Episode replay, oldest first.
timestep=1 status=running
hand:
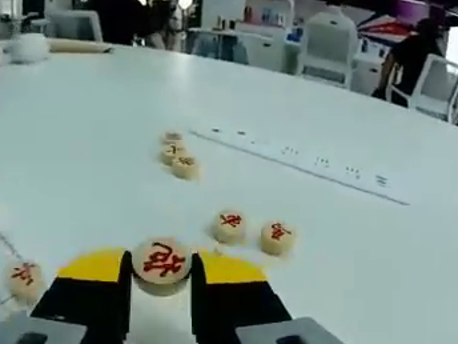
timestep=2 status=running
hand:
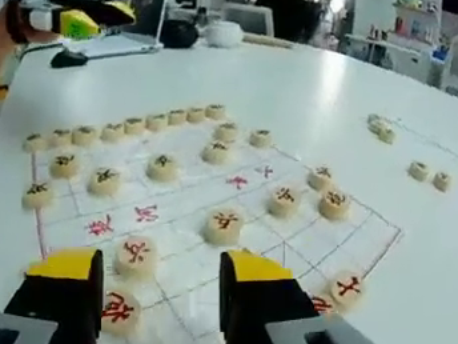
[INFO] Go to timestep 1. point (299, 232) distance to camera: 23.2 centimetres
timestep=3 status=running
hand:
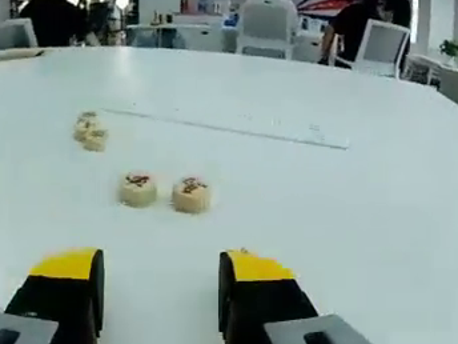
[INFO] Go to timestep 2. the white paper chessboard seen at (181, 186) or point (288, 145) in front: the white paper chessboard seen at (181, 186)
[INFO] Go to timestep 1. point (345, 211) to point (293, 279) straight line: 11.0 centimetres
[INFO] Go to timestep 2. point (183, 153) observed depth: 29.1 centimetres
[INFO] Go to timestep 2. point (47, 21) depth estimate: 22.5 centimetres
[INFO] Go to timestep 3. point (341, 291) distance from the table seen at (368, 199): 10.0 centimetres
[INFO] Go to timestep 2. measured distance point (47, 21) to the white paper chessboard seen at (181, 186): 23.1 centimetres
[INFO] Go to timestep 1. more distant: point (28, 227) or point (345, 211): point (345, 211)
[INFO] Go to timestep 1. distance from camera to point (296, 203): 26.8 centimetres
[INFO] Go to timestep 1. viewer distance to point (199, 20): 457.4 centimetres
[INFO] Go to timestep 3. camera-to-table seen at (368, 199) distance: 21.3 centimetres
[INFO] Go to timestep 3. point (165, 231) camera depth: 16.6 centimetres
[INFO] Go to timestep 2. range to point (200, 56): 74.5 centimetres
